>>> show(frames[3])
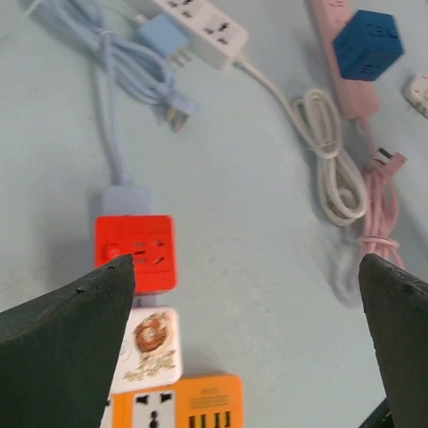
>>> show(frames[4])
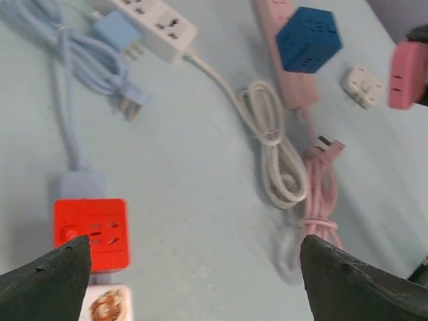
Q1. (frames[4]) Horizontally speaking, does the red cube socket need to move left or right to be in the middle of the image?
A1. Right

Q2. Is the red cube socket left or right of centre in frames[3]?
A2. Left

